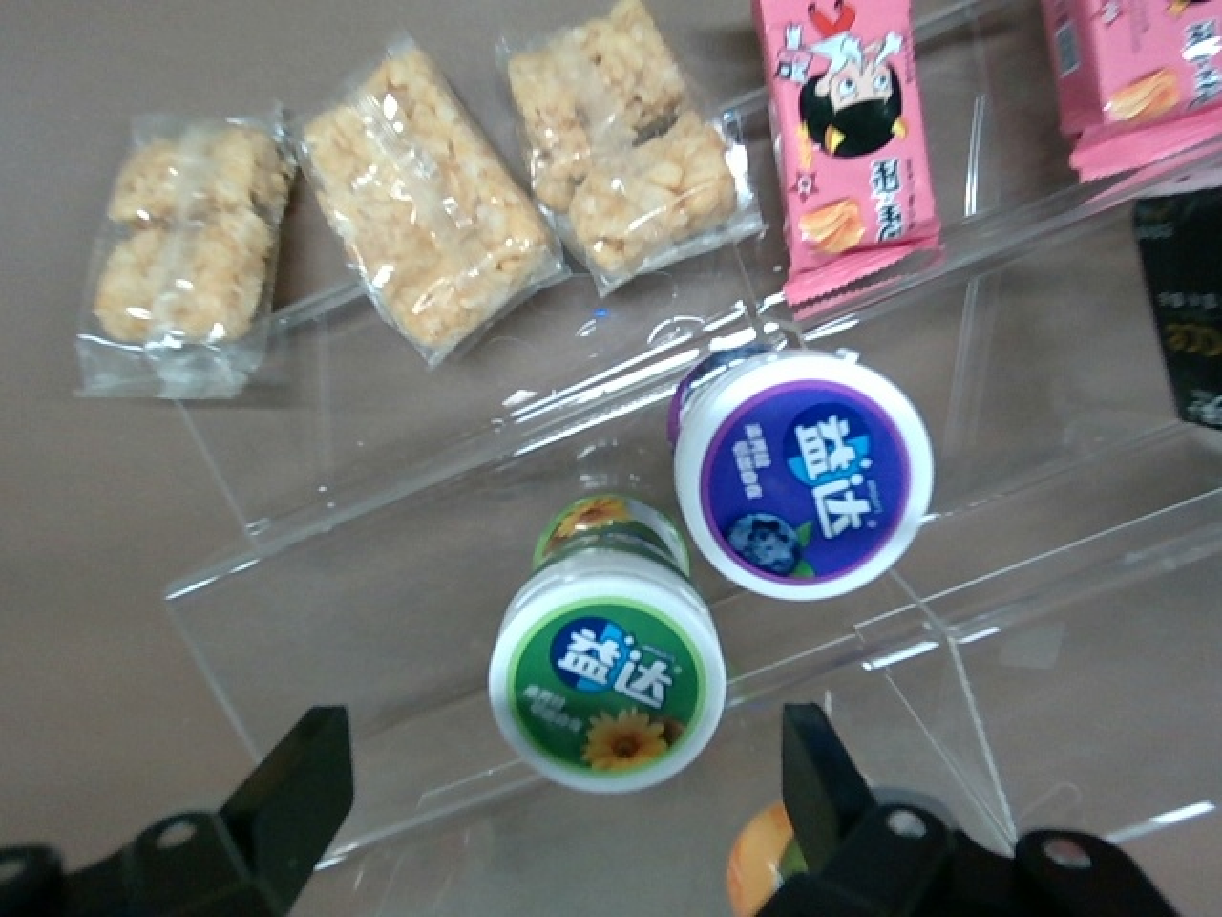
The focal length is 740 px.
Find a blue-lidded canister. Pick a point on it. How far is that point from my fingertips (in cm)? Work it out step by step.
Where the fingertips would meet: at (573, 712), depth ≈ 15.5 cm
Blue-lidded canister: at (802, 472), depth ≈ 15.6 cm
Forward = object depth − fingertip depth = 15.6 − 15.5 = 0.1 cm
Right of the fingertips ≈ 4.9 cm
Down from the fingertips ≈ -5.1 cm
Distance = √(forward² + right² + down²) = √(0.1² + 4.9² + (-5.1)²) = 7.1 cm
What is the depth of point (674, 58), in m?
0.270
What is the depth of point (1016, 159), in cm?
30.3
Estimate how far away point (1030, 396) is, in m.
0.323
